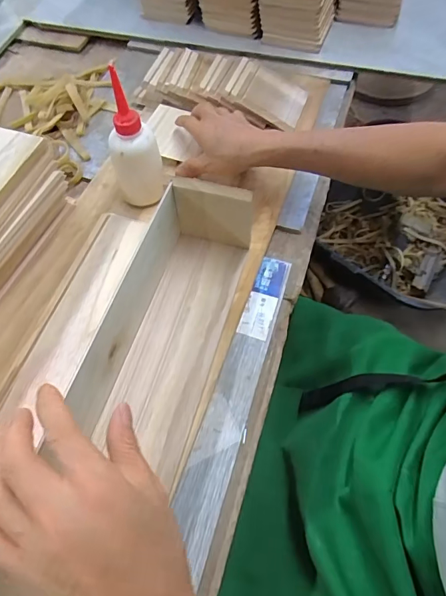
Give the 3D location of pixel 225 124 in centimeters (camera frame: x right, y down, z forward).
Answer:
(0.4, -21.5, 50.5)

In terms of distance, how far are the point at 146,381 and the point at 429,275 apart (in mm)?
1009

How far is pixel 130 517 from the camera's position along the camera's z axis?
23.4 centimetres

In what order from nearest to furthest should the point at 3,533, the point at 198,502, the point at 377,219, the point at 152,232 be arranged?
the point at 3,533 < the point at 198,502 < the point at 152,232 < the point at 377,219

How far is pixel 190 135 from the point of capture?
1.774 feet

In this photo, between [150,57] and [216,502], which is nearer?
[216,502]

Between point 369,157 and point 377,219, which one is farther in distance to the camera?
point 377,219

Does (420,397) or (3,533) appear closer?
(3,533)

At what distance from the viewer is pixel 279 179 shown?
559mm

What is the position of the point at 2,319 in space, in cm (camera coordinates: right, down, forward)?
(-23.9, 2.2, 45.4)

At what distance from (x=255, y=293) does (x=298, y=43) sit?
18.72 inches

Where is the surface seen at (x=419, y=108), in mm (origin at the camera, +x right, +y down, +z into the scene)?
(835, -804, 1744)

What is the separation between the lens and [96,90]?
2.237 ft

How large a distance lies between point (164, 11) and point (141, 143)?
0.44 meters

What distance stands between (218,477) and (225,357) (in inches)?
4.26

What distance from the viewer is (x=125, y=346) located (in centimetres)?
40.7

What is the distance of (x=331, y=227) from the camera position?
1.35 metres

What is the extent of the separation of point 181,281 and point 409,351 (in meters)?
0.29

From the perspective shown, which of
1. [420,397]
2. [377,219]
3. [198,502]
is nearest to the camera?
[198,502]

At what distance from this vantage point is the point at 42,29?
770 millimetres

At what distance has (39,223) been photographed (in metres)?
0.49

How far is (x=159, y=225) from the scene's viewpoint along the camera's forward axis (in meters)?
0.42

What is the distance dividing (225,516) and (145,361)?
15.5 centimetres
